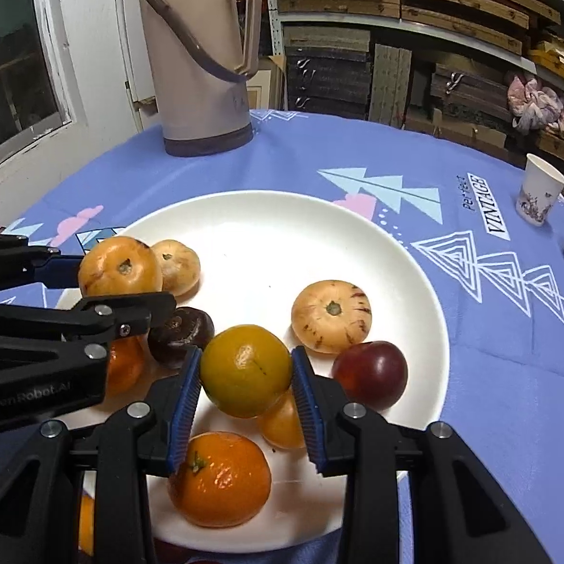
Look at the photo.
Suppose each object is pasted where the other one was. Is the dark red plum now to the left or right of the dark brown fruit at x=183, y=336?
left

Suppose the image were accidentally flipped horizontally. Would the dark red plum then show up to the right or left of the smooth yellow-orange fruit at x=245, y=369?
left

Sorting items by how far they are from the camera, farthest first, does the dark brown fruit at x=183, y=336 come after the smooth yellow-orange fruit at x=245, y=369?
no

